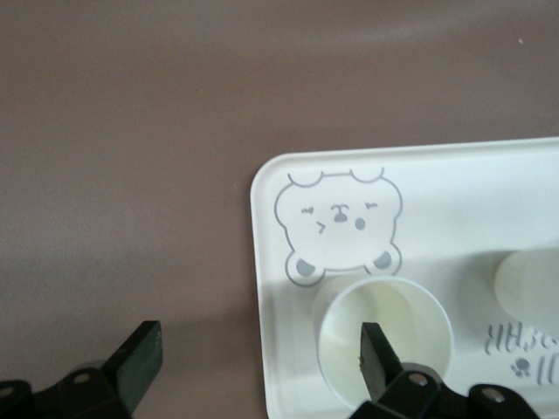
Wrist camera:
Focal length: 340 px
Prompt: distance from camera to the surface at (246,93)? (Unit: meters) Answer in a sentence.
Response: I'd estimate 0.272 m.

Prompt: Tell me how far into the scene the surface at (404,304) sits, measured from the camera. (Unit: meters) Tell me briefly.
Response: Maybe 0.251 m.

Prompt: Depth reading at the surface at (276,62)? (Unit: meters) Answer in a sentence.
Response: The camera is 0.275 m from the surface at (276,62).

Prompt: Find the depth of the surface at (244,331). (Unit: meters) Tell me briefly.
Response: Around 0.263 m.

Prompt: Now find how far the surface at (246,93) is from the surface at (244,331). (Unit: meters) Tell me briefly.
Response: roughly 0.188 m

Prompt: Compute the depth of the surface at (203,312) in camera coordinates. (Unit: meters) Answer in a sentence.
Response: That's 0.262 m.

Prompt: What depth would a depth sensor at the camera report for the surface at (265,67)? (Unit: meters) Answer in a sentence.
Response: It's 0.274 m away.

